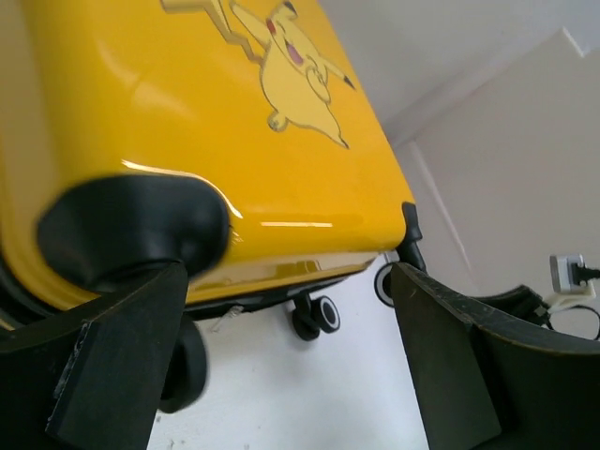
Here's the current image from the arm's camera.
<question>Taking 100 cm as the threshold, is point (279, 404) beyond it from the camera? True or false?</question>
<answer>false</answer>
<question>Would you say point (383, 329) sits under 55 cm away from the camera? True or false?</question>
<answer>false</answer>
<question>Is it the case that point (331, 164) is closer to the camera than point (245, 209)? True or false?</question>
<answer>false</answer>
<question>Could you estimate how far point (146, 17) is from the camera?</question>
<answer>21.0 cm</answer>
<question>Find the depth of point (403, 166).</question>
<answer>98.7 cm</answer>
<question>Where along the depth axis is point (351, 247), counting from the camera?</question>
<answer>30.4 cm</answer>
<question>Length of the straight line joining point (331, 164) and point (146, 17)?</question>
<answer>16.9 cm</answer>
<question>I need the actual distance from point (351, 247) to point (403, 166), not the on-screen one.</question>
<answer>74.5 cm</answer>
